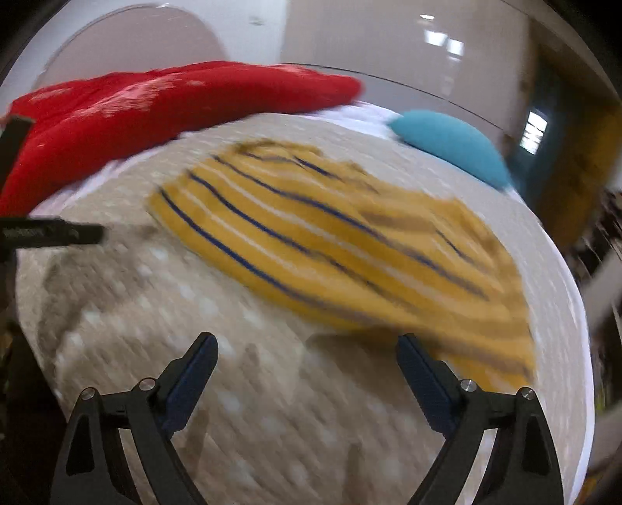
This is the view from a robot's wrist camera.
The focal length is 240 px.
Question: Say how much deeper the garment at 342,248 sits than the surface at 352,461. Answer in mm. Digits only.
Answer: 82

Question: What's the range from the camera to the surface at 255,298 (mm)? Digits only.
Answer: 170

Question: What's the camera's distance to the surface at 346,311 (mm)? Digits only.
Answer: 169

